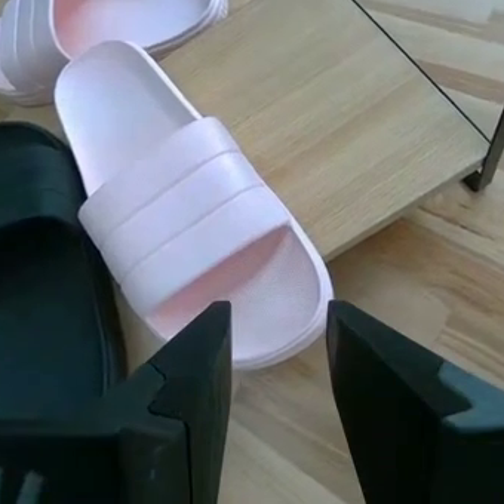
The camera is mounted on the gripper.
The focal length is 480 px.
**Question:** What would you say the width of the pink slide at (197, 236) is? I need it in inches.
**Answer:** Edge to edge, the pink slide at (197, 236) spans 3.6 inches.

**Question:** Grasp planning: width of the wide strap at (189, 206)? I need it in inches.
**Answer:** The span of the wide strap at (189, 206) from edge to edge is 3.6 inches.

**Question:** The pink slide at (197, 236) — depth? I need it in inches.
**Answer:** Relative to the camera, the pink slide at (197, 236) sits at a depth of 9.4 inches.

